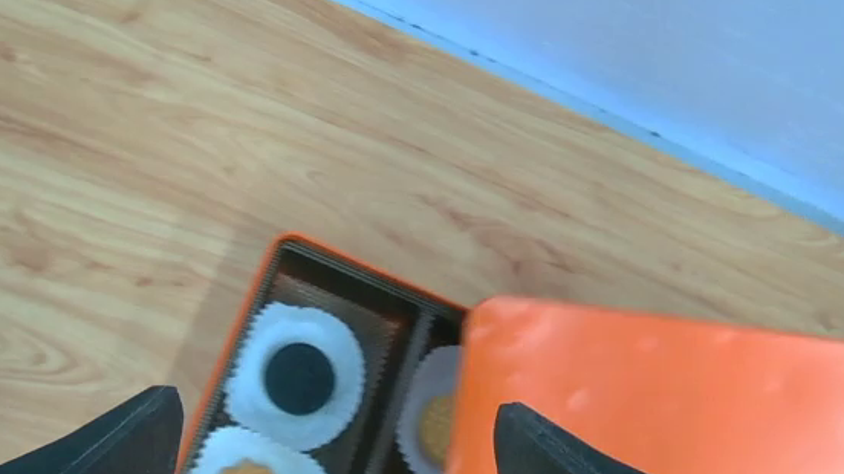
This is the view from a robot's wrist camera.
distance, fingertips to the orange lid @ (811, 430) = 9.2 in
